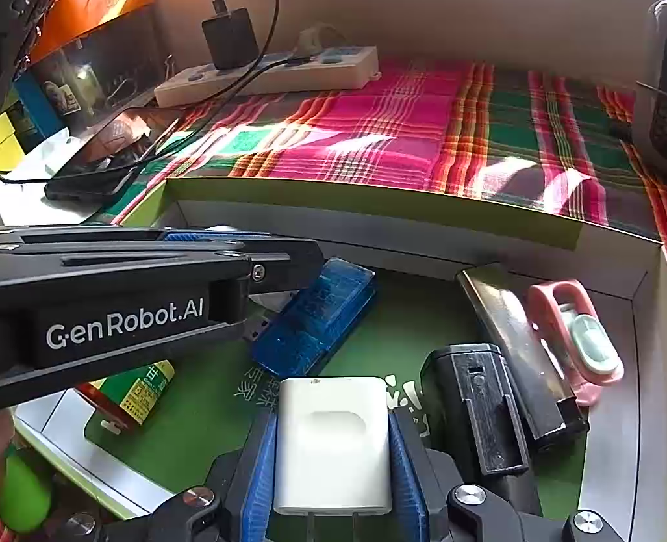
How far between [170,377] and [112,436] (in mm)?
37

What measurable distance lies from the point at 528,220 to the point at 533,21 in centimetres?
34.1

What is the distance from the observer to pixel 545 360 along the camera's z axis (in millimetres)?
121

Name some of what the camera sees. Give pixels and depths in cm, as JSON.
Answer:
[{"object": "dark flat bar", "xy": [514, 326], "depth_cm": 13.3}, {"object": "black clip-backed block", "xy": [474, 404], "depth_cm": 10.4}, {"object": "white charger plug", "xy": [334, 444], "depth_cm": 10.2}, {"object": "box", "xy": [370, 195], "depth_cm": 16.5}, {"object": "pink-and-mint holder", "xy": [582, 338], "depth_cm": 11.1}]

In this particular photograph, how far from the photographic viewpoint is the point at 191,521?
6.3cm

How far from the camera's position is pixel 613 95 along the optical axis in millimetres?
314

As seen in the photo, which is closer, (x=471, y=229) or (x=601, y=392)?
(x=601, y=392)

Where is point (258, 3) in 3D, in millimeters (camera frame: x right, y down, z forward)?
(-95, -358, 437)

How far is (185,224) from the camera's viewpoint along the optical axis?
22.1cm

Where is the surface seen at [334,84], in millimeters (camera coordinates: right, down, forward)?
(1, -178, 351)

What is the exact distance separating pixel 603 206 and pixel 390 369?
0.16m

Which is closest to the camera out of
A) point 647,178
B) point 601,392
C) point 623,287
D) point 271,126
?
point 601,392

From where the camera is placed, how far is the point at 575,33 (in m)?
0.31

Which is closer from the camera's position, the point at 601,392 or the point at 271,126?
the point at 601,392

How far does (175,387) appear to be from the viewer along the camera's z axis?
0.482 ft

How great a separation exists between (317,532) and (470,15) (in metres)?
0.47

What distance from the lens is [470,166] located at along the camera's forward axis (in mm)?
224

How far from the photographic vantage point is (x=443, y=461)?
8.6cm
